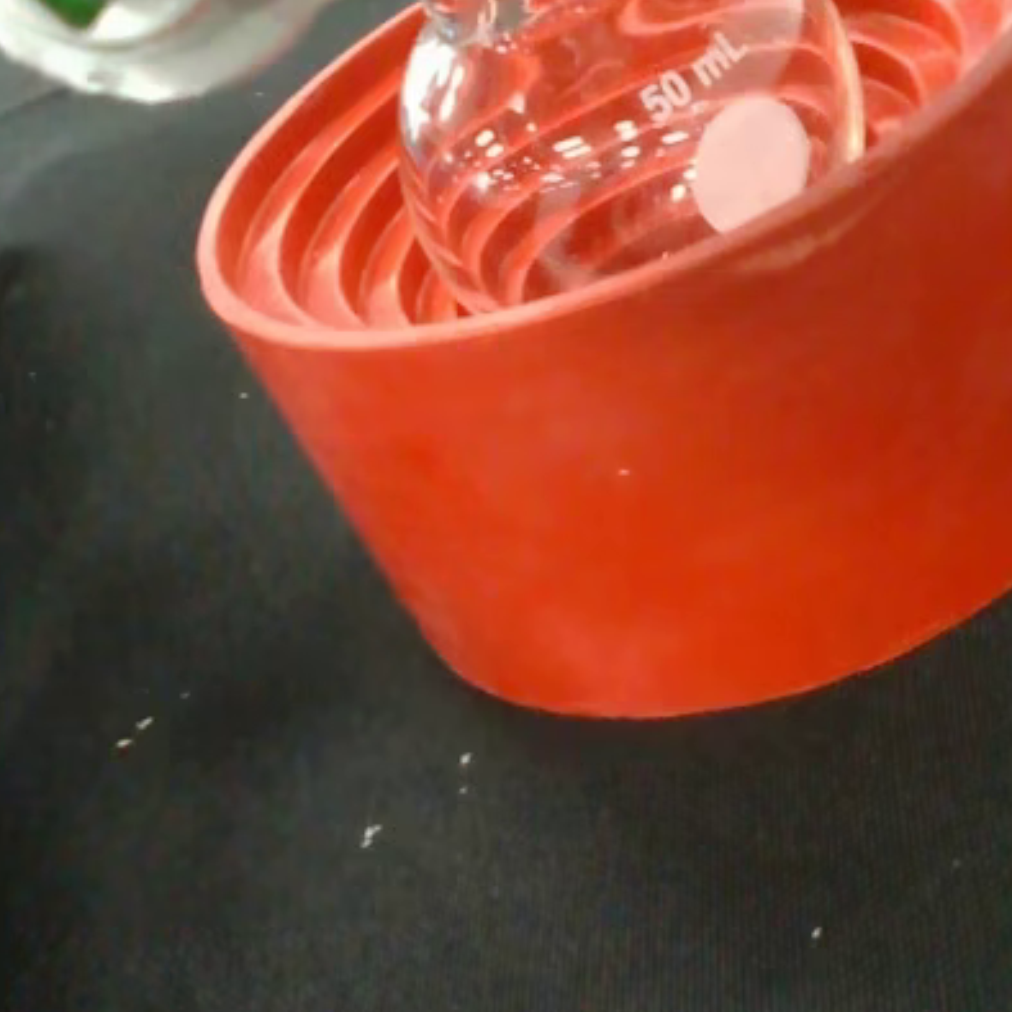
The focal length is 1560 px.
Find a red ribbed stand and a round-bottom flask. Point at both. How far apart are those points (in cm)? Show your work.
Red ribbed stand: at (712, 479), depth ≈ 13.9 cm
Round-bottom flask: at (615, 101), depth ≈ 15.1 cm
Gap across the image ≈ 3.8 cm
Depth gap = 15.1 − 13.9 = 1.2 cm
Total distance = √(gap across the image² + depth gap²) = √(3.8² + 1.2²) = 4.0 cm
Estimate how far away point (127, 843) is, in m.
0.179
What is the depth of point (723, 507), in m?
0.141
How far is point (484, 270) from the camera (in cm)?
16.3
